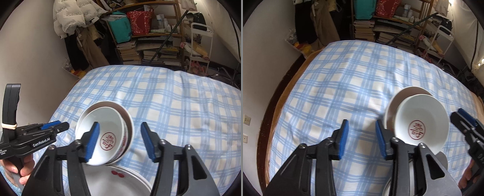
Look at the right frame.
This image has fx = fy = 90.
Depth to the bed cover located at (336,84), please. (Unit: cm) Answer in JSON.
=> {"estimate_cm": 23.3}
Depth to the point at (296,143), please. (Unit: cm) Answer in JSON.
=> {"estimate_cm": 17.4}
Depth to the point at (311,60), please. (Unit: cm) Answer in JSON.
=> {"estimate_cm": 35.2}
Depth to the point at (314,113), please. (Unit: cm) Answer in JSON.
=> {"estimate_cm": 20.5}
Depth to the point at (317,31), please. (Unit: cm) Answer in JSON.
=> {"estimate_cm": 62.1}
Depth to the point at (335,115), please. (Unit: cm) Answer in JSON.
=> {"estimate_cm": 20.0}
